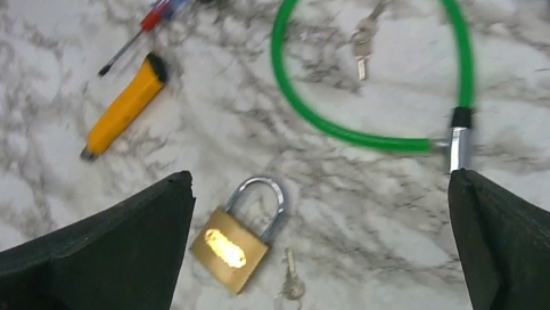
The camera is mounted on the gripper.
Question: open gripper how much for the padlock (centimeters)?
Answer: 6

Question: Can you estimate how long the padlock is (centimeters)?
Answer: 10

